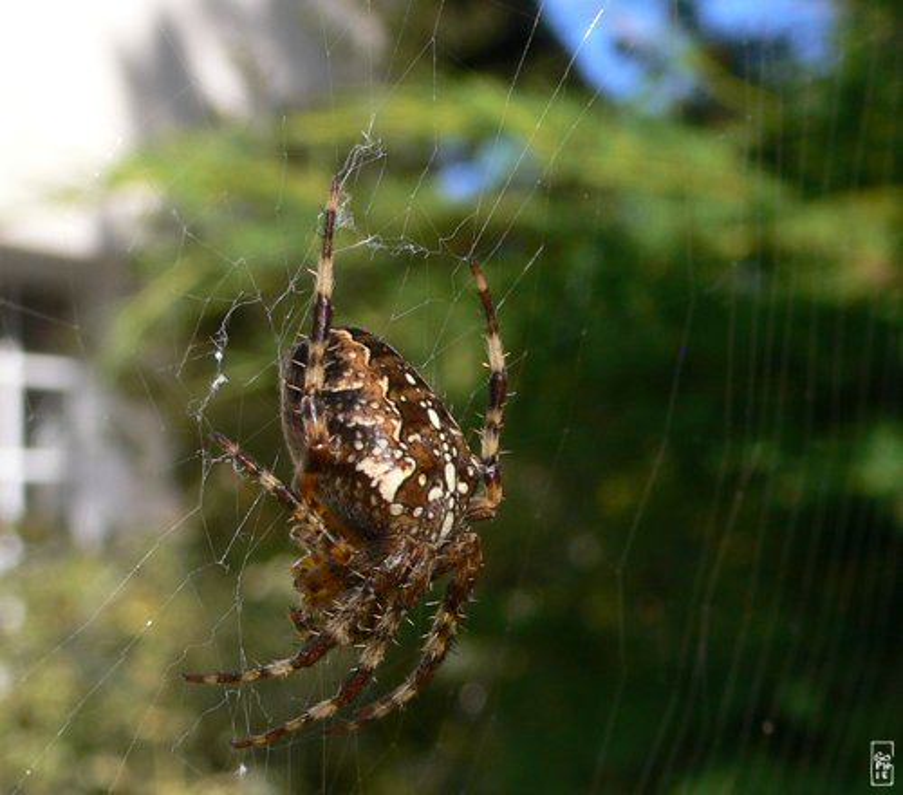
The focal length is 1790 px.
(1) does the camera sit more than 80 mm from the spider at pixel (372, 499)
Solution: Yes
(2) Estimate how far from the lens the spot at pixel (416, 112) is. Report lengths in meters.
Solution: 0.160 m
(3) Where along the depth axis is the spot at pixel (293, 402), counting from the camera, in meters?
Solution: 0.112 m
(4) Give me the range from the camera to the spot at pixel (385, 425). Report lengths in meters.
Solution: 0.110 m
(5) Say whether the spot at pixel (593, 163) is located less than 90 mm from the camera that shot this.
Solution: No
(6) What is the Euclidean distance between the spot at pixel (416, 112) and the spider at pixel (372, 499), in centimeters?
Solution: 5.7 cm
